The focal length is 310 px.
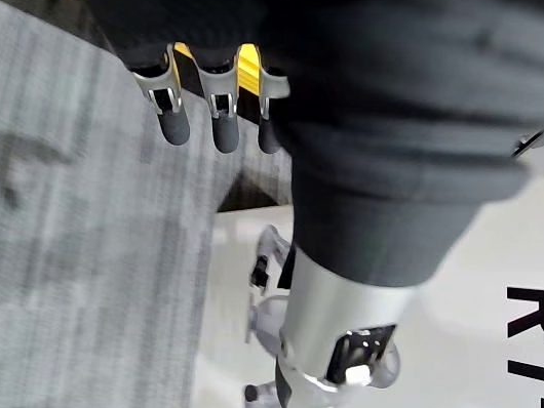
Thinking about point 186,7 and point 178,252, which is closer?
point 186,7

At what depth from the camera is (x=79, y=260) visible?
518 mm

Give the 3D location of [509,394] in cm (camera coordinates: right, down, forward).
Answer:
(20.8, 16.7, 26.2)

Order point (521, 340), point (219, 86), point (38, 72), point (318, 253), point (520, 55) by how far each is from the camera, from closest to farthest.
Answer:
1. point (520, 55)
2. point (318, 253)
3. point (219, 86)
4. point (521, 340)
5. point (38, 72)

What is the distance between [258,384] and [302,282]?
0.46 metres

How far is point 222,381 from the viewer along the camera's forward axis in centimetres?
55.1

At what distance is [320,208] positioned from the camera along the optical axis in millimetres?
73

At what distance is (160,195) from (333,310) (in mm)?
586

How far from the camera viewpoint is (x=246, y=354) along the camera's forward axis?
1.689 feet

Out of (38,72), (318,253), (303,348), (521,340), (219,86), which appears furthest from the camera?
(38,72)

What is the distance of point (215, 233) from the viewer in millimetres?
690

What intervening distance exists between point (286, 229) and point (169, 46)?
424 millimetres

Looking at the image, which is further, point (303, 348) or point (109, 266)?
point (109, 266)

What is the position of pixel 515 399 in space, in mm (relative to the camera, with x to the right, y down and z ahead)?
(210, 169, 258)

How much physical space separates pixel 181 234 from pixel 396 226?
61.8 cm

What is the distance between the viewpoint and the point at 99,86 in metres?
0.59

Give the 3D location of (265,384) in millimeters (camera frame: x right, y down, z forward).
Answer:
(-10, 283, 462)

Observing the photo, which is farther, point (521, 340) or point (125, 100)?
point (125, 100)

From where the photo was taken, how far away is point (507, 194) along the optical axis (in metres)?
0.07

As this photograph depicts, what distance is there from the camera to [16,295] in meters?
0.45

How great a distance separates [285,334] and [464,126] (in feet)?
0.33

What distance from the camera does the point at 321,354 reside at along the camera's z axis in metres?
0.12

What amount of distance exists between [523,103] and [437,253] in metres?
0.04
